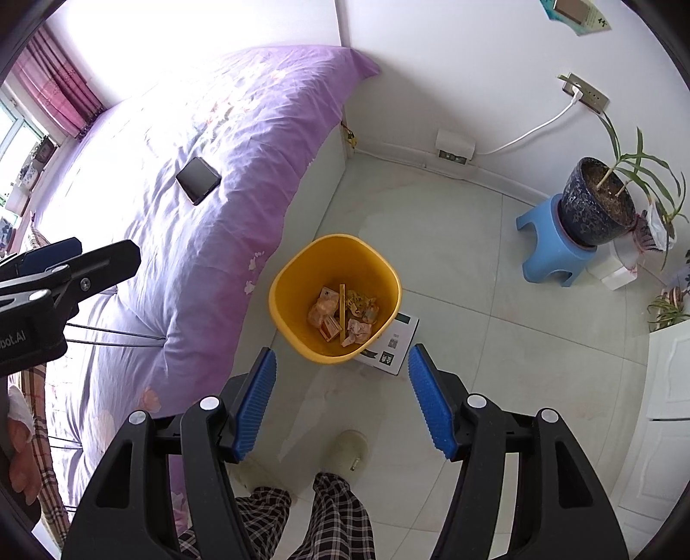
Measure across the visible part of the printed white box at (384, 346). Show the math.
Actual span ~ 15.2 cm
Edge pixels: (376, 368), (399, 312)
Span in the image = sqrt((399 - 376)**2 + (368 - 312)**2) = 61 px
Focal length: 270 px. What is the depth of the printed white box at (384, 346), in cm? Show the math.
Depth = focal length * actual span / span in the image = 270 * 15.2 / 61 = 67.3 cm
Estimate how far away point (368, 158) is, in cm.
102.4
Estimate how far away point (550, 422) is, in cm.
6.0
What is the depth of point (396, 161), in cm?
100.6
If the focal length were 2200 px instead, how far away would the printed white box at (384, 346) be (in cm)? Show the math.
Depth = focal length * actual span / span in the image = 2200 * 15.2 / 61 = 548.2 cm
